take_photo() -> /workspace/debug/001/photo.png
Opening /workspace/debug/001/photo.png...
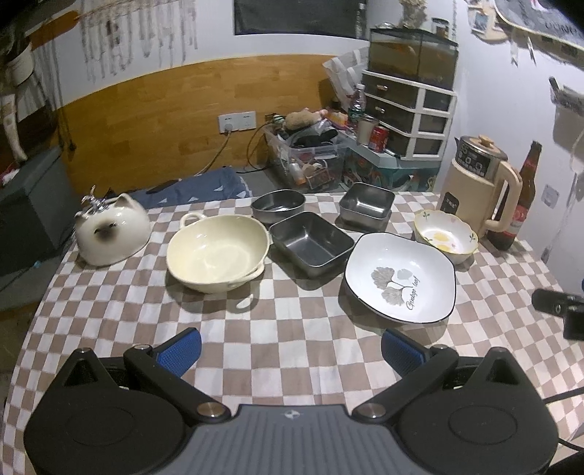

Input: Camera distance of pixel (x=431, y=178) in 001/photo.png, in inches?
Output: 38.2 inches.
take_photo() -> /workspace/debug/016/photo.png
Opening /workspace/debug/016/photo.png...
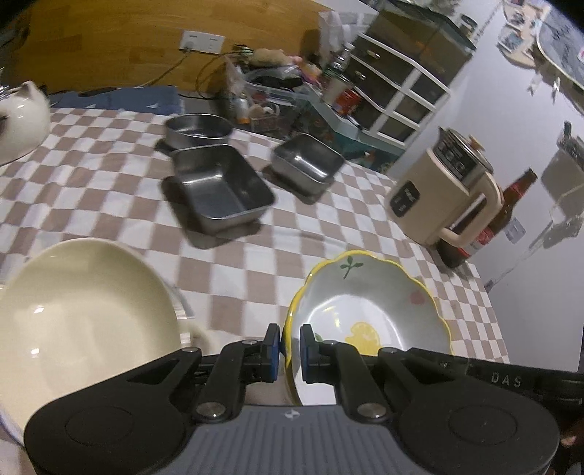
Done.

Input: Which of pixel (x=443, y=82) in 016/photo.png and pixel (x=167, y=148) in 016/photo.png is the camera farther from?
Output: Pixel (x=443, y=82) in 016/photo.png.
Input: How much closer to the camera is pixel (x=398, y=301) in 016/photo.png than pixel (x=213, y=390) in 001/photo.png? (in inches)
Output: 4.3 inches.
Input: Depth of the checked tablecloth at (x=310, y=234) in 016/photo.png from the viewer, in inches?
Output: 15.5 inches.
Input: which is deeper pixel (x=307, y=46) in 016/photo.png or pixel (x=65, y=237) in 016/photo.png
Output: Pixel (x=307, y=46) in 016/photo.png.
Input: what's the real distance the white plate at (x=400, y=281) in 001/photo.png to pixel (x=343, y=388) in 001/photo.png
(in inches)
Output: 8.8 inches.
